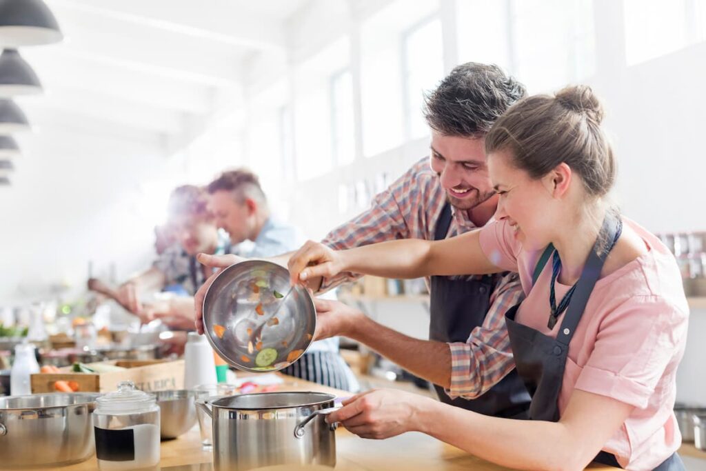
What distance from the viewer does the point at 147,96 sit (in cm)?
1095

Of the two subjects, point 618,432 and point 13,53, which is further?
point 13,53

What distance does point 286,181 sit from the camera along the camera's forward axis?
9008 millimetres

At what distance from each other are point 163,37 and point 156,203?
4.59m

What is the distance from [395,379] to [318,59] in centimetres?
342

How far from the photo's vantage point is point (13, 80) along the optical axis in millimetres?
4414

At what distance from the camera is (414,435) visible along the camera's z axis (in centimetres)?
180

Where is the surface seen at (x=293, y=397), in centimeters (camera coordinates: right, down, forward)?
(-12, 32, 157)

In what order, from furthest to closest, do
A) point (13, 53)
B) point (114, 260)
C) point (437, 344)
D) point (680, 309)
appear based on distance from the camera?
point (114, 260) > point (13, 53) > point (437, 344) > point (680, 309)

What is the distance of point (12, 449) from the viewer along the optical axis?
5.13 feet

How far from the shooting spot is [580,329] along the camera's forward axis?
5.08 ft

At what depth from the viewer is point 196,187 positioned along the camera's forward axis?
4.43 metres

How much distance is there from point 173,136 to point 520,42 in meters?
8.57

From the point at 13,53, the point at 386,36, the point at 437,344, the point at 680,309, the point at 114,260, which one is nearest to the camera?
the point at 680,309

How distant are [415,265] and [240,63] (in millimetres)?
7882

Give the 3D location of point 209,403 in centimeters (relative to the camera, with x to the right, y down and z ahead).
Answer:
(-28, 33, 159)

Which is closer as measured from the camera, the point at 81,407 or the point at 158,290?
the point at 81,407

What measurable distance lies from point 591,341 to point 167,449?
937mm

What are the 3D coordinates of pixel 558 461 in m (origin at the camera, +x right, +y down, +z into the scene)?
(0.36, 0.39, 1.40)

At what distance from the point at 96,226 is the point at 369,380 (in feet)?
26.0

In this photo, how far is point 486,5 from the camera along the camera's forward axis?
209 inches

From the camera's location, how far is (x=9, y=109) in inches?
224

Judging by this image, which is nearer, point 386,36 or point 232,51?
point 386,36
